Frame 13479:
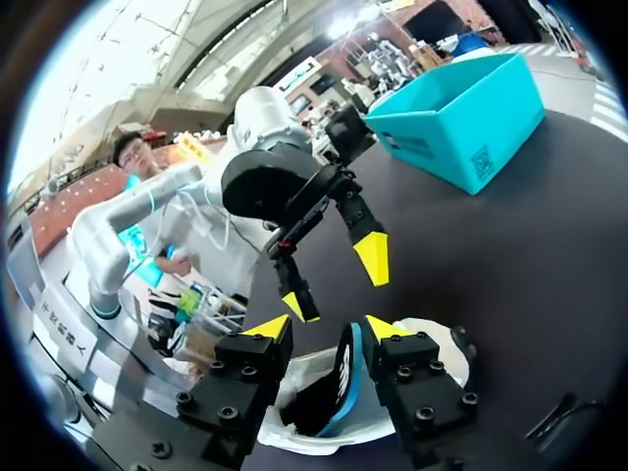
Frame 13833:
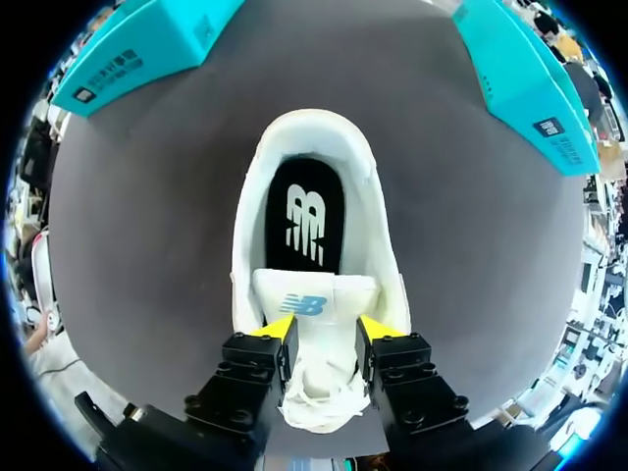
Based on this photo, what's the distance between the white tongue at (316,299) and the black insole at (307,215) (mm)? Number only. 68
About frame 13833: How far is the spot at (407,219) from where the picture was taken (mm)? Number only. 199
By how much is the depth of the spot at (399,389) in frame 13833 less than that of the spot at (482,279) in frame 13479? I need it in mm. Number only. 126
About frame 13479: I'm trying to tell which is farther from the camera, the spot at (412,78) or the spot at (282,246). spot at (412,78)
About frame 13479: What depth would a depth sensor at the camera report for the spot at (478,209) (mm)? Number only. 236
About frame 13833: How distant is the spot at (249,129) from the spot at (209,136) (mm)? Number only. 47
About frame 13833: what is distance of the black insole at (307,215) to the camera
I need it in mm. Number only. 149
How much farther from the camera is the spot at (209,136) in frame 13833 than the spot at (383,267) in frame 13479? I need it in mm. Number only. 24
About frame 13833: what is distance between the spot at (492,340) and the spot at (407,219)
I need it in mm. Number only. 271
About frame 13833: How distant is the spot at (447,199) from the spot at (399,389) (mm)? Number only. 206
